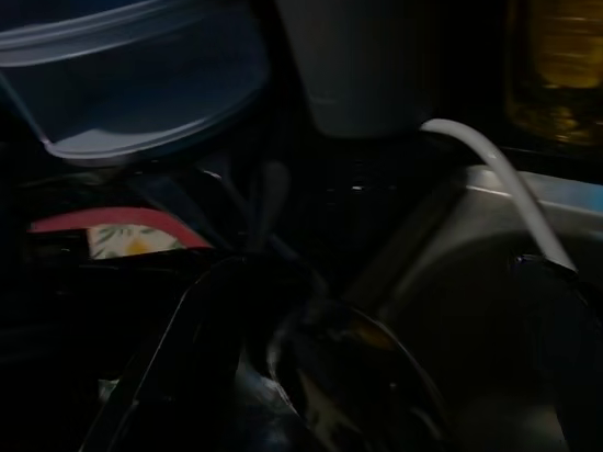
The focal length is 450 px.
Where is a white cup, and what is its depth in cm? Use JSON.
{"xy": [357, 41], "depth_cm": 30.4}
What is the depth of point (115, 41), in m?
0.34
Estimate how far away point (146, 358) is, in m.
0.07
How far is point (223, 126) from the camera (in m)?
0.41
